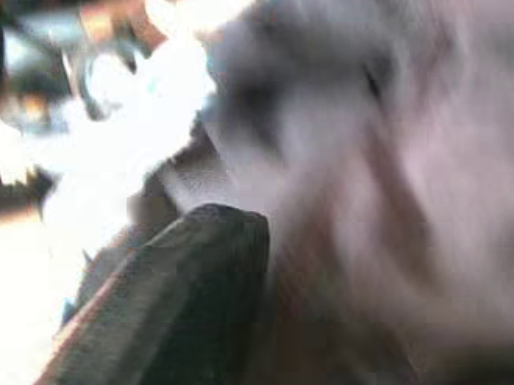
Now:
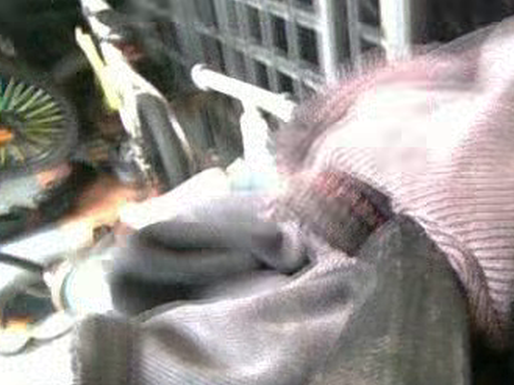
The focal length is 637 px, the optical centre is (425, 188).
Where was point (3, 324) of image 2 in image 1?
[19, 99]
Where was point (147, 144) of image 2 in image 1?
out of view
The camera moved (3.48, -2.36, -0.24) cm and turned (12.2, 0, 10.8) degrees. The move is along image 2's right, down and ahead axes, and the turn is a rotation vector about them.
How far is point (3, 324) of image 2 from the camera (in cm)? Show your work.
Same point in image 1: (19, 99)
Lens distortion: small
Corrected for the turn = (19, 99) rotated by (-12.2, 0, -10.8) degrees = (20, 313)
Shift in x = 20 − 3 = 17 px
Pixels from centre = 20 − 425 = -405 px
Depth = (focal length × move right − pixels from centre × move ahead) / shift = (637 × 3.48 − (-405) × (-0.24)) / 17 = (2216.76 − 97.2) / 17 = 2119.56 / 17 = 124.7 cm
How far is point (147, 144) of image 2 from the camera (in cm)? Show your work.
Same point in image 1: out of view, so can't triangulate
Depth by eye ≈ 141.8 cm
